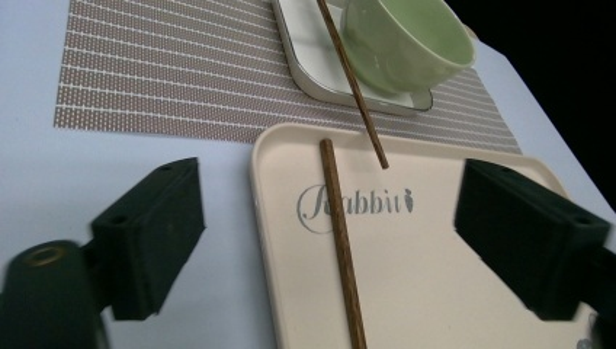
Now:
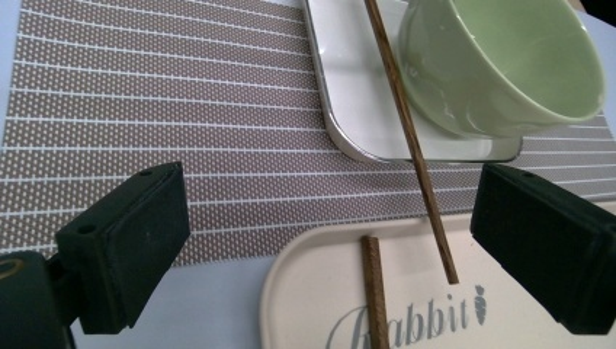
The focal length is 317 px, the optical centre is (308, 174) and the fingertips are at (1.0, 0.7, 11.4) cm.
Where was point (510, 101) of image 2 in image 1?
[415, 51]
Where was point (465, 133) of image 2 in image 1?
[390, 86]
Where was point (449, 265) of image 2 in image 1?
[382, 156]
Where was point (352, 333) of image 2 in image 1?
[316, 199]
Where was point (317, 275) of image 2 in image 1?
[289, 159]
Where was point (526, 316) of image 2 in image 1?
[443, 213]
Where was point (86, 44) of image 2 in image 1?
out of view
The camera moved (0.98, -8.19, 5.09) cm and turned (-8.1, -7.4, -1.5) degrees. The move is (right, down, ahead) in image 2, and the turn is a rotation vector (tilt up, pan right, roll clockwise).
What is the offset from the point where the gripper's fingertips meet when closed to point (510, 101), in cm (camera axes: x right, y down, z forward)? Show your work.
Match in image 1: (415, 51)
Lens distortion: small
With the camera's turn undone = (415, 51) rotated by (8.1, 7.4, 1.5) degrees = (477, -9)
Disparity in y = -9 - 101 = -110 px
Pixels from centre = -9 - 174 = -183 px
Depth = (focal length * move down - pixels from centre * move ahead) / disparity = (317 * (-8.19) - (-183) * 5.09) / (-110) = (-2596.23 - (-931.47)) / (-110) = -1664.76 / (-110) = 15.1 cm
Right of the camera ~ 9.7 cm
Down from the camera ~ -3.6 cm
Offset = (right, down, depth) - fingertips = (9.7, -3.6, 15.1) - (1.0, 0.7, 11.4) = (8.7, -4.3, 3.7) cm
Would the fingertips close on that exact spot? no
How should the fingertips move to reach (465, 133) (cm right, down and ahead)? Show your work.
Match in image 1: (390, 86)
Lens distortion: small
With the camera's turn undone = (390, 86) rotated by (8.1, 7.4, 1.5) degrees = (444, 33)
Disparity in y = 33 - 133 = -100 px
Pixels from centre = 33 - 174 = -141 px
Depth = (focal length * move down - pixels from centre * move ahead) / disparity = (317 * (-8.19) - (-141) * 5.09) / (-100) = (-2596.23 - (-717.69)) / (-100) = -1878.54 / (-100) = 18.8 cm
Right of the camera = (x - centre x) * depth / focal length = (465 - 308) * 18.8 / 317 = 9.3 cm
Down from the camera = (y - centre y) * depth / focal length = (133 - 174) * 18.8 / 317 = -2.4 cm
Offset = (right, down, depth) - fingertips = (9.3, -2.4, 18.8) - (1.0, 0.7, 11.4) = (8.3, -3.1, 7.4) cm
Would the fingertips close on that exact spot? no
